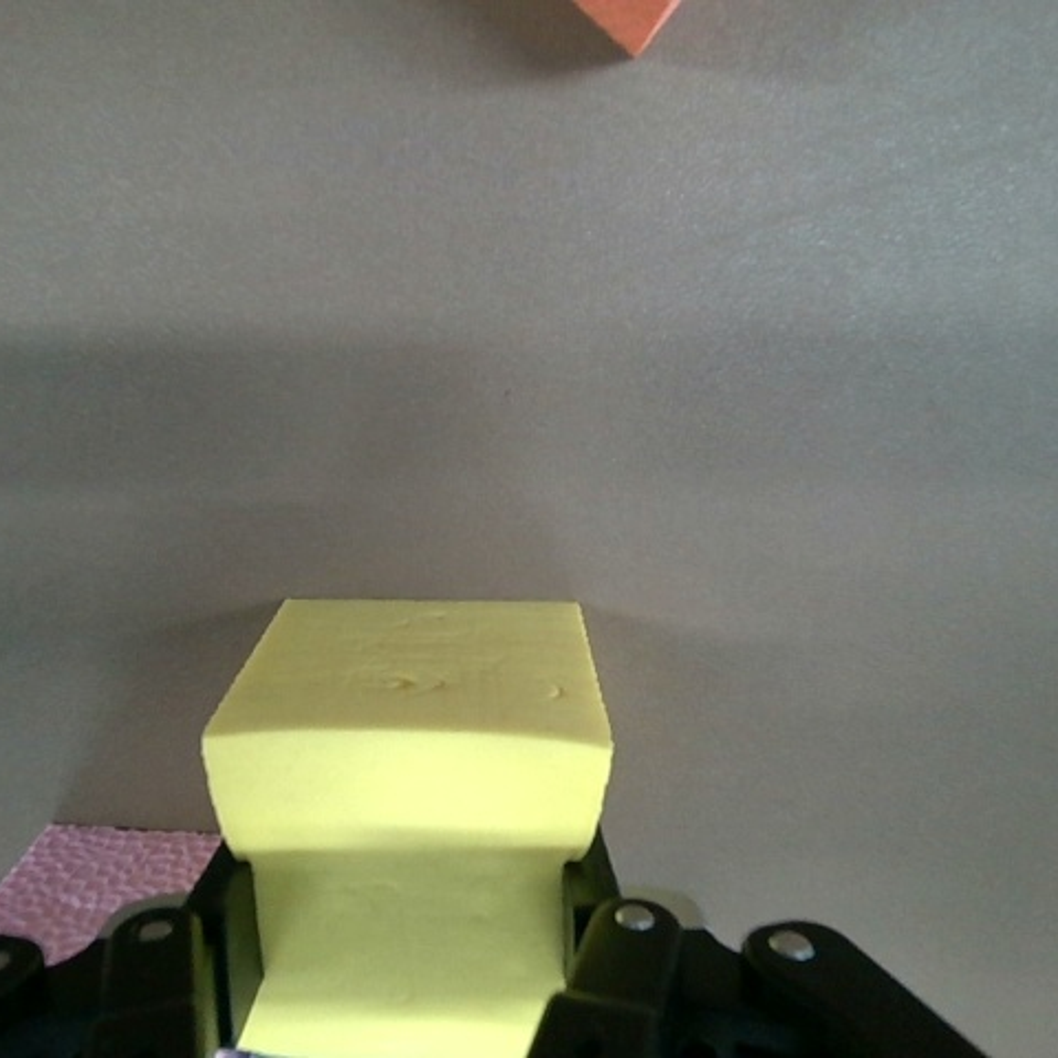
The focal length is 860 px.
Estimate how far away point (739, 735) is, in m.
0.187
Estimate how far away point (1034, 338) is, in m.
0.164
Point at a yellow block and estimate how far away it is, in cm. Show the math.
Pixel: (406, 754)
Edges: (223, 828), (594, 828)
Size in pixels = 594 - 223 = 371 px
Physical size: about 5.7 cm
Depth = focal length * physical size / size in pixels = 860 * 5.7 / 371 = 13.2 cm
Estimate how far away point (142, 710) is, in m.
0.189
